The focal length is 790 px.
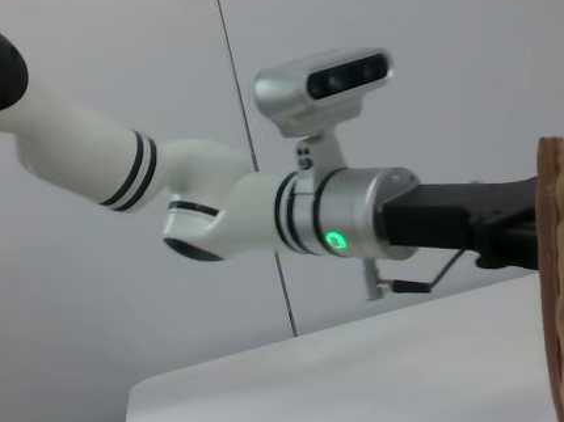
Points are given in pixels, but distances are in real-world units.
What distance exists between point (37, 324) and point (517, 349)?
49.5 cm

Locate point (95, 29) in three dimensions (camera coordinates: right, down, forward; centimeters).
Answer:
(-19.8, -19.2, 83.9)

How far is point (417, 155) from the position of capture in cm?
90.6

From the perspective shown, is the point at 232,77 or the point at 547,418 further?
the point at 232,77

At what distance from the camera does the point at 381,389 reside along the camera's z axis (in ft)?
2.255

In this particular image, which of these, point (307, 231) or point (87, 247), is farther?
point (87, 247)

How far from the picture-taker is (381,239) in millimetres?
514

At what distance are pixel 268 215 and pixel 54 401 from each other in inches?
16.97

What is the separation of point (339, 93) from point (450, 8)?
422 millimetres

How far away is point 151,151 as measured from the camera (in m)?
0.584

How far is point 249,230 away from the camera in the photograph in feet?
1.938

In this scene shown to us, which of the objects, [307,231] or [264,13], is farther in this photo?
[264,13]

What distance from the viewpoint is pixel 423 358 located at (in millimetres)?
740

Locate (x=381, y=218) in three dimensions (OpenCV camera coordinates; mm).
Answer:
(64, 5, 511)

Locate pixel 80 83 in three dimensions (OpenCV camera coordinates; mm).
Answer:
(-214, -136, 845)

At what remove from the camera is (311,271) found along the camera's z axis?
90.4 cm

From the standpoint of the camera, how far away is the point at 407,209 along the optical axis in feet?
1.633

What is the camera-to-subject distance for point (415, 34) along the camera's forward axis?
88.4cm

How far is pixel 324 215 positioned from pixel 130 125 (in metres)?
0.385

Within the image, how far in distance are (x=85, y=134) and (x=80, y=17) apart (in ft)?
1.090

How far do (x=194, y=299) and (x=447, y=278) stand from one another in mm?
296
